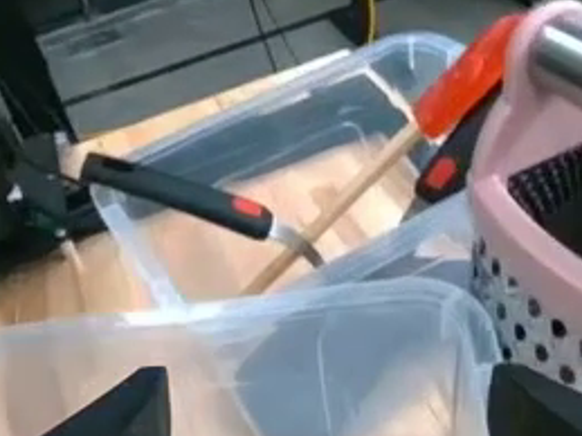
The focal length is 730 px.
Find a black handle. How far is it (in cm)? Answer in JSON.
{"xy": [225, 210], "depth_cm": 45.1}
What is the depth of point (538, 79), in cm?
25.2
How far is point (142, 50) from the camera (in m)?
3.419
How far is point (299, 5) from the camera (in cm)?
344.5
